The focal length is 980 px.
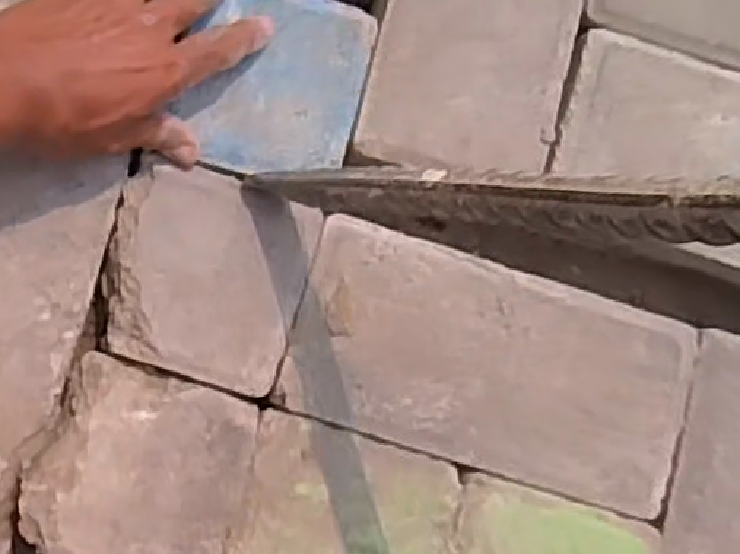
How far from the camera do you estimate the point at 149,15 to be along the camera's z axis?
1.447ft

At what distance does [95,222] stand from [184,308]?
0.06 meters

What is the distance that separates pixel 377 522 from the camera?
50.3cm

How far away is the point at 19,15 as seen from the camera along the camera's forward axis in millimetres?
405

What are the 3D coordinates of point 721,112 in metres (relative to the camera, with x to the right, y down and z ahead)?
(0.185, -0.090, 0.560)

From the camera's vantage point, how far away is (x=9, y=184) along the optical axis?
1.540 feet

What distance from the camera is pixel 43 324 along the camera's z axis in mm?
474

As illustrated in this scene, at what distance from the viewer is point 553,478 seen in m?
0.53

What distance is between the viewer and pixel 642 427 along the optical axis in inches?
21.34

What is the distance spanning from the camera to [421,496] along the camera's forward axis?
0.51 m

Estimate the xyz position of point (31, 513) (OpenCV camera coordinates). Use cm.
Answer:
(-16.8, 11.7, 47.0)

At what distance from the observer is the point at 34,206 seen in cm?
47.6

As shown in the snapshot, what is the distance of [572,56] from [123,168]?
250 mm

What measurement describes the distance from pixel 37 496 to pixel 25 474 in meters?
0.01

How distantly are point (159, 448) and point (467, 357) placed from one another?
164mm

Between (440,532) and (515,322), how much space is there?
0.371 ft

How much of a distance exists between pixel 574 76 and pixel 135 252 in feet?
0.84

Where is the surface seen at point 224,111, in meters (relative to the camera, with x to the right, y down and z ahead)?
(-0.077, -0.086, 0.499)
